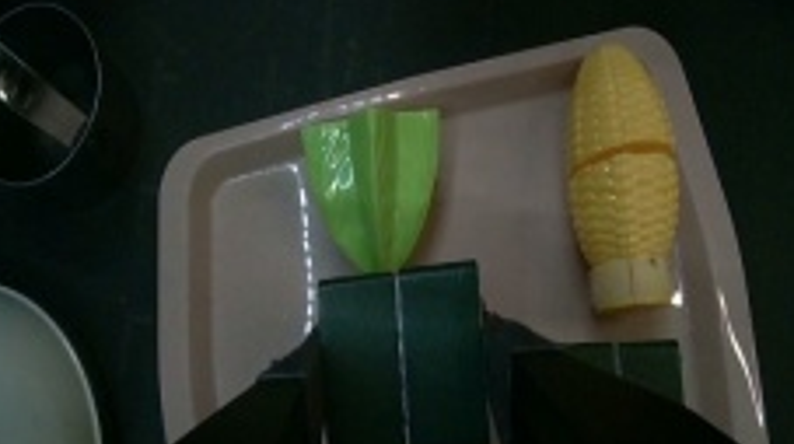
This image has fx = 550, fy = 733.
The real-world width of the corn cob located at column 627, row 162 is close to 0.041 m.
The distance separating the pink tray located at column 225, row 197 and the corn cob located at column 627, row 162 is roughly 0.169 m.
